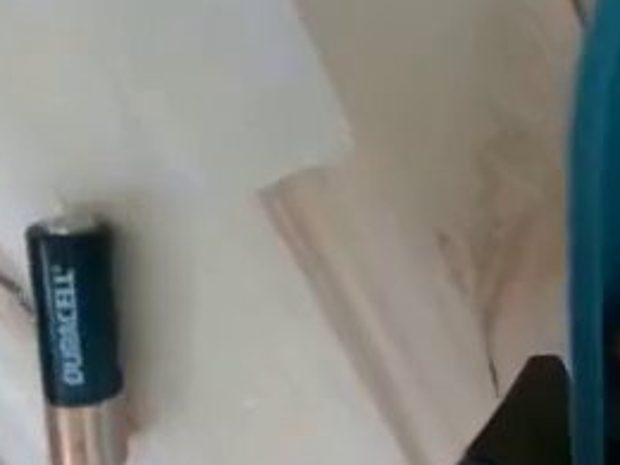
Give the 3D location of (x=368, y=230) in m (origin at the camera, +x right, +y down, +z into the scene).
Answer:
(0.011, 0.000, 0.138)

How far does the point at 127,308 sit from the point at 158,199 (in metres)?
0.022

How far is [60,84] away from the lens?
0.469ft

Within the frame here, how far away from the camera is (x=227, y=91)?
137mm

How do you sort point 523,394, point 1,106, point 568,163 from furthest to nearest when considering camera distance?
point 1,106, point 568,163, point 523,394

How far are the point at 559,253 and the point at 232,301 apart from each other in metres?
0.060

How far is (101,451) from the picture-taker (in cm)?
14.8

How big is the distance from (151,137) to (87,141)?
0.011 m

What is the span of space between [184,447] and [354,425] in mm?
34

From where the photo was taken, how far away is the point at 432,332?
0.462 ft

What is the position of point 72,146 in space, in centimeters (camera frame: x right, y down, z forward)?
(-3.9, -1.5, 14.5)

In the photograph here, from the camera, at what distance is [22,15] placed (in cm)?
14.1

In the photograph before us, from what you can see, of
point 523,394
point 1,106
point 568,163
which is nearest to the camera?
point 523,394

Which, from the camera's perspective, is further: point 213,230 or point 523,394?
point 213,230

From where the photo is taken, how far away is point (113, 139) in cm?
14.4

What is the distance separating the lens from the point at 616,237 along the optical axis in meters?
0.121

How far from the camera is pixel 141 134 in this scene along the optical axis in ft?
0.467

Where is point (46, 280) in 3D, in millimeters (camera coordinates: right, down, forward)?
(-41, 8, 137)

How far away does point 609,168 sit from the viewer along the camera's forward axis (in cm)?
11.9

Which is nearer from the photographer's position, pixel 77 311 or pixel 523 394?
pixel 523 394

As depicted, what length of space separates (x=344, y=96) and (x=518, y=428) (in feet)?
0.237

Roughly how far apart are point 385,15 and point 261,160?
0.033 metres

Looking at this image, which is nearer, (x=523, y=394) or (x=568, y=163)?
(x=523, y=394)
